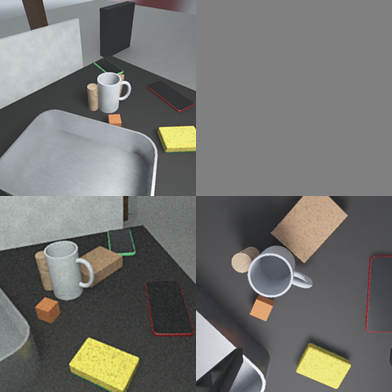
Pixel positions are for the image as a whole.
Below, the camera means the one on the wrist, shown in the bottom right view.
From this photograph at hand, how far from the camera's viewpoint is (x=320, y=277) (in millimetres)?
548

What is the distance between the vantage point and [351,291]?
55.4 cm

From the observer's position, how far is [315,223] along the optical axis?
490mm

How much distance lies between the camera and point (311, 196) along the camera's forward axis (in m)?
0.478

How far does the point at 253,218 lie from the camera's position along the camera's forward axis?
20.59 inches

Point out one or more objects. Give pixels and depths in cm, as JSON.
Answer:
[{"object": "sponge", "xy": [322, 365], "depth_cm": 56.9}, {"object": "box", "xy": [309, 223], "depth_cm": 49.0}, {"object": "phone", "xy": [386, 293], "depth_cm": 54.4}, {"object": "mug", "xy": [275, 272], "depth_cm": 54.5}, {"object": "cube", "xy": [262, 307], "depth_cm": 53.5}, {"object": "cylinder", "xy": [244, 259], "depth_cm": 45.4}]

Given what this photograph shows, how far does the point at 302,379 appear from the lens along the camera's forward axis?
0.611 meters

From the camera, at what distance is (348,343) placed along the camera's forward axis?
23.03 inches

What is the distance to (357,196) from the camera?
0.505m
